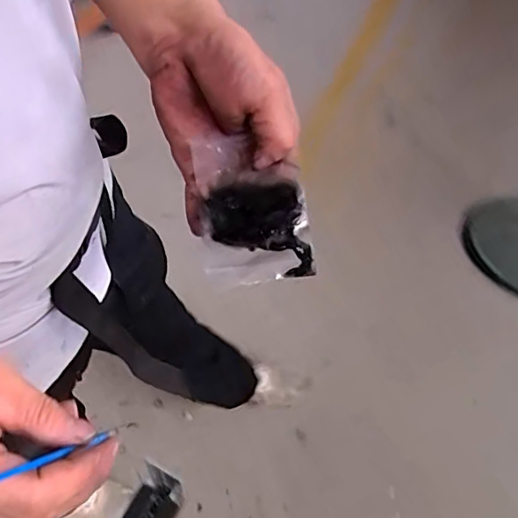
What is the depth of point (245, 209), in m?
0.350
